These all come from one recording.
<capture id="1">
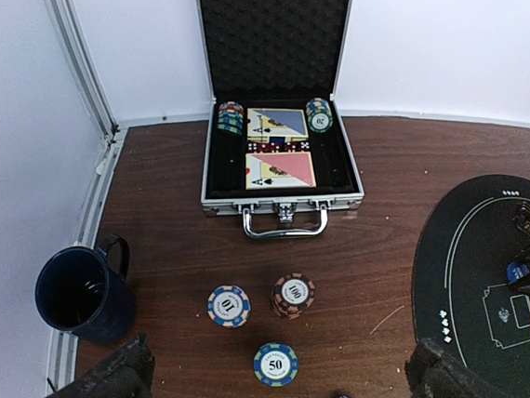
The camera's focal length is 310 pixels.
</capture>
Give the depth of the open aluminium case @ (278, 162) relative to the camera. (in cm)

42.8

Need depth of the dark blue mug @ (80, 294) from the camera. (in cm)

31.7

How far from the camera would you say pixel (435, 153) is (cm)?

47.7

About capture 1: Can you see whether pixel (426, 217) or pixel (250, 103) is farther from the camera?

pixel (250, 103)

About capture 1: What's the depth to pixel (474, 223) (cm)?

39.1

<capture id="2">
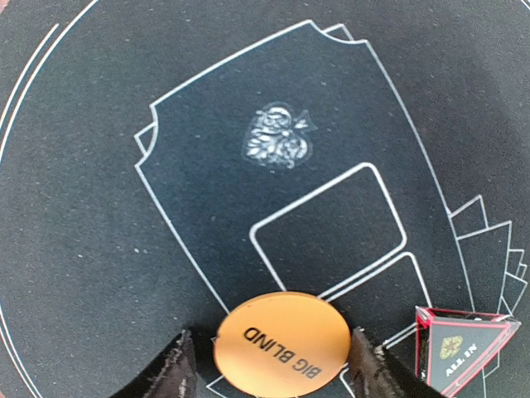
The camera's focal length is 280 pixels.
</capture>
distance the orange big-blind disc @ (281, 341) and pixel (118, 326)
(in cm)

6.2

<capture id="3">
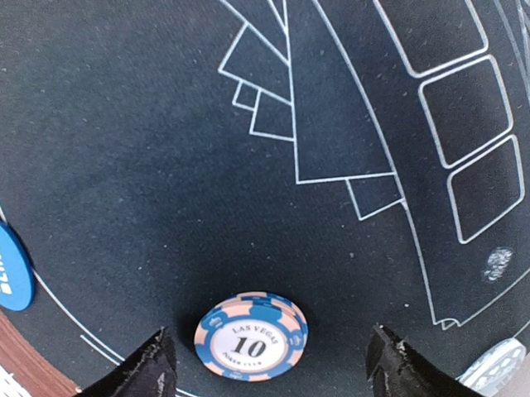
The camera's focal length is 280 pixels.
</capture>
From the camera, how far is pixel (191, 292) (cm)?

9.5

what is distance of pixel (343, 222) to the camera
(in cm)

9.2

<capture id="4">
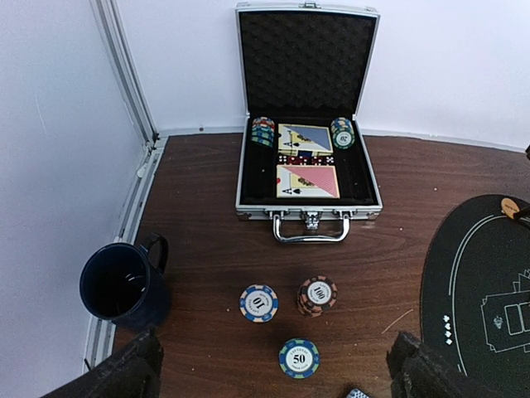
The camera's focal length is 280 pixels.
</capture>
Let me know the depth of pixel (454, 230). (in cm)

38.3

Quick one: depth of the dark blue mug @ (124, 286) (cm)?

32.0

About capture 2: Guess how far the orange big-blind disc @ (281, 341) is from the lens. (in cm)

8.7

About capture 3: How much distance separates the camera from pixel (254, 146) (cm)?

8.4

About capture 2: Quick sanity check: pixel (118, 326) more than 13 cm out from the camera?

no

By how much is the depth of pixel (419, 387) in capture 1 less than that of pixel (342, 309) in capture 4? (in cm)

24.4

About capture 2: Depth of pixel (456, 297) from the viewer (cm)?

9.4

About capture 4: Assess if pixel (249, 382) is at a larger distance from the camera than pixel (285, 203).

no

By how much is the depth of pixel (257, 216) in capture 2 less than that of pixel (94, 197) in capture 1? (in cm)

36.5

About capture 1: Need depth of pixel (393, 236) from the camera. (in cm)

38.5

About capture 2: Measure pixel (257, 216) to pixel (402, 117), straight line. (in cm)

5.8

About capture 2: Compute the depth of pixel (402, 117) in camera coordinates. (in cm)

8.4

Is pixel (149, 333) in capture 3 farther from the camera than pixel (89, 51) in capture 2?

yes

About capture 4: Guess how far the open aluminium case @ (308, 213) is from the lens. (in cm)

37.3

